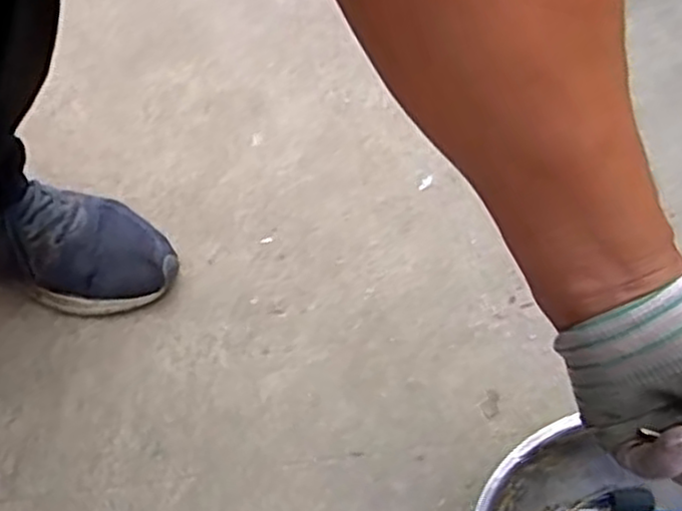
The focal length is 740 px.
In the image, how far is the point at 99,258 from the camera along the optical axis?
0.66 m

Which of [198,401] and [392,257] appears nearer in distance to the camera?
[198,401]

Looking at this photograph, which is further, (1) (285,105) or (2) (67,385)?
(1) (285,105)

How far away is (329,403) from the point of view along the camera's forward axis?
0.61 metres

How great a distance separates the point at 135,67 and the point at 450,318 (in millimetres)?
486

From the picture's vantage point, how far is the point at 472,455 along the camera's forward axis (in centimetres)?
58.2

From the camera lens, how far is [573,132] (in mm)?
293

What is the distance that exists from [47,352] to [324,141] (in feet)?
1.13

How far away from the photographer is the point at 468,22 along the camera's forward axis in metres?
0.27

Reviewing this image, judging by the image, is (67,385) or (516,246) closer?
(516,246)

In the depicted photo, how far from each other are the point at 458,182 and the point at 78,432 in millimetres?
420

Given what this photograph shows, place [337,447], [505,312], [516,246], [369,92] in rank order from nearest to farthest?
[516,246] → [337,447] → [505,312] → [369,92]

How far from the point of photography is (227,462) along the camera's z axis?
574 millimetres

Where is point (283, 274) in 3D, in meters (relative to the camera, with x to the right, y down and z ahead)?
(-0.053, 0.019, 0.686)

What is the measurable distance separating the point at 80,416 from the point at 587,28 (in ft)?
1.62

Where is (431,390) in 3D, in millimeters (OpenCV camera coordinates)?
(76, 114, 616)

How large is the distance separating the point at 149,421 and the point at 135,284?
128 millimetres

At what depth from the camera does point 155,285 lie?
2.174 feet

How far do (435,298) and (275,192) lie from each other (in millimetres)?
201

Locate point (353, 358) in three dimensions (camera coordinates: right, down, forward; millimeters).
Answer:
(11, 89, 631)

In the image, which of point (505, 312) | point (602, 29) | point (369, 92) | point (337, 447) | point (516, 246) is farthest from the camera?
point (369, 92)

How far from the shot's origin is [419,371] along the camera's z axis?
621 millimetres

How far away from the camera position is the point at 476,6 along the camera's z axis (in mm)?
261
